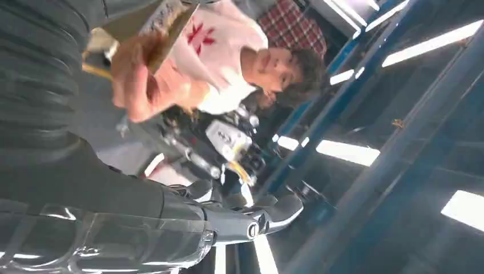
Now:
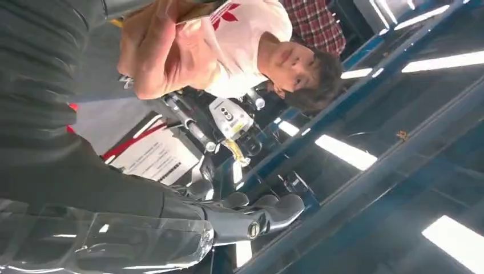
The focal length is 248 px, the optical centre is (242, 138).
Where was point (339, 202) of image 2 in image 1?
[353, 202]
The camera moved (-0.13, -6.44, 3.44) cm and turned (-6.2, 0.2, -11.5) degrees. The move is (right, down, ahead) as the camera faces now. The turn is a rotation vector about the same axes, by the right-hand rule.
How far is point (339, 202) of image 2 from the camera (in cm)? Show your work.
Same point in image 1: (353, 202)
Lens distortion: small
With the camera's turn undone = (353, 202) rotated by (6.2, -0.2, 11.5) degrees = (337, 194)
Shift in y = 194 - 202 = -8 px, too small to triangulate
Estimated depth ≈ 227.9 cm
